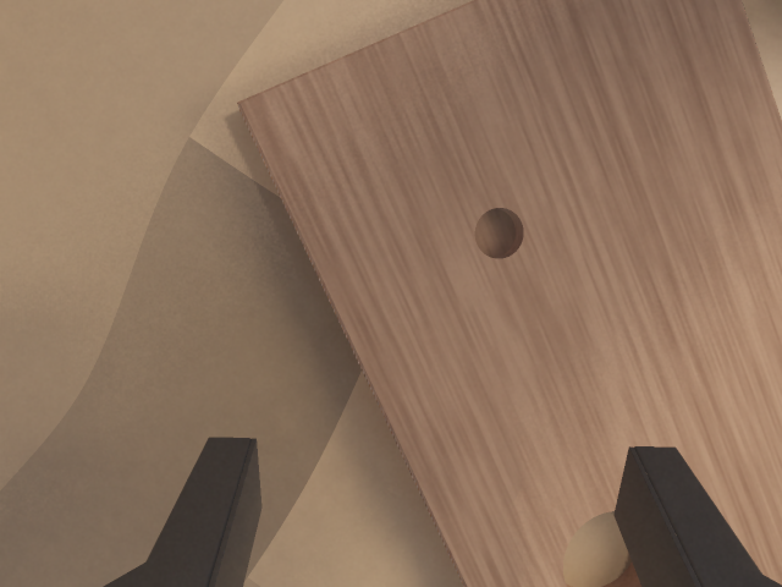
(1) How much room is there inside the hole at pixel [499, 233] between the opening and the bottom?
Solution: 5 millimeters
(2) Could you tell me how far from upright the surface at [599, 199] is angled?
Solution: 90 deg
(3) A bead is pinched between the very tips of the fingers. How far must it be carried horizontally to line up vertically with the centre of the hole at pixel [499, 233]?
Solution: 46 millimeters
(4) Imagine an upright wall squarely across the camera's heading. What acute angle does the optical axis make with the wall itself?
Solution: 11 deg
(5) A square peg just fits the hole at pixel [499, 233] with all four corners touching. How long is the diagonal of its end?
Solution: 11 millimeters
